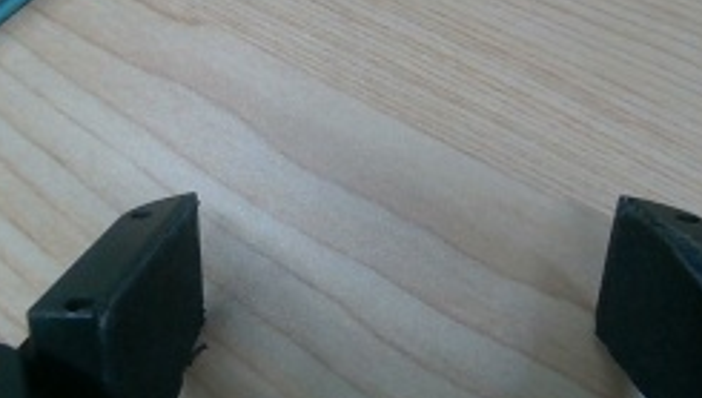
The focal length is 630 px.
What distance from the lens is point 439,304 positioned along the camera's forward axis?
108 millimetres

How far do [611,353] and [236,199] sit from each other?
7.1cm

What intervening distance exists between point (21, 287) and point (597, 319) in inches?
3.96

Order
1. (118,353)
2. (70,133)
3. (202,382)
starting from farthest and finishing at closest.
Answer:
(70,133) > (202,382) > (118,353)

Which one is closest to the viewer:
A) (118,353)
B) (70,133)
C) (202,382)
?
(118,353)

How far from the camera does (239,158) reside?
0.122 meters

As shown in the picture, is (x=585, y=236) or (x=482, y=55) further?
(x=482, y=55)

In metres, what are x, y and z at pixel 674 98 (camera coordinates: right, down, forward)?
(0.067, -0.021, 0.130)

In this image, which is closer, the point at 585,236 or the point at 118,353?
the point at 118,353

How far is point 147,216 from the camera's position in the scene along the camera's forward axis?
0.085 metres

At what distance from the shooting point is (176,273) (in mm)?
81

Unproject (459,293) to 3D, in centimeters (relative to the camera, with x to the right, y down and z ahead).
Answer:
(1.9, 1.7, 10.9)

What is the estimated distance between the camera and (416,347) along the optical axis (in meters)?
0.104

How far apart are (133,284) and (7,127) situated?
77 mm

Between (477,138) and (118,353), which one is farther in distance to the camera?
(477,138)

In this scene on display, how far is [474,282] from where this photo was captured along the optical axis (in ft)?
0.361

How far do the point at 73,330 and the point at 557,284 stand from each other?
8.0 cm

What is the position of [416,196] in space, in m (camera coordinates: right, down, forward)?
(0.012, 0.000, 0.119)

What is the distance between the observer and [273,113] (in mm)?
128

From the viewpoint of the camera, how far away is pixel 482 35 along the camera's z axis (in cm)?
13.9

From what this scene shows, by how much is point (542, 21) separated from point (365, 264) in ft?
0.236

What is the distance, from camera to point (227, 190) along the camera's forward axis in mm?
119
